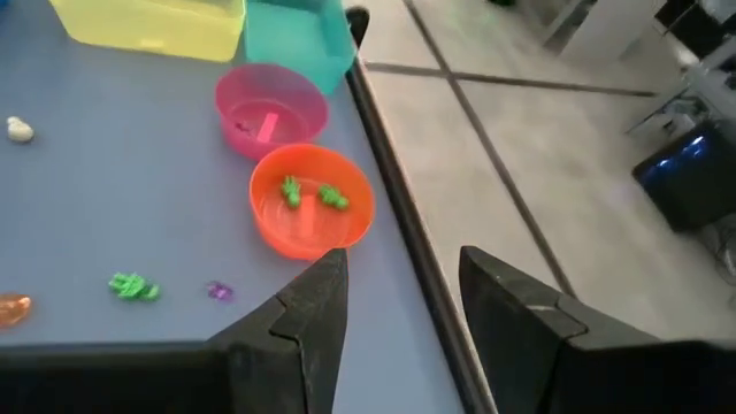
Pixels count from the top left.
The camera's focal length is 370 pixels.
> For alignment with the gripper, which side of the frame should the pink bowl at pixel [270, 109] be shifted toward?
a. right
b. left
a. right
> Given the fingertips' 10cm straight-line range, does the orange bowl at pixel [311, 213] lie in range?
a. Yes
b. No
b. No
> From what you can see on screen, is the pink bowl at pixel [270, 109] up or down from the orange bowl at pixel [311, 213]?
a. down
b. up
b. up
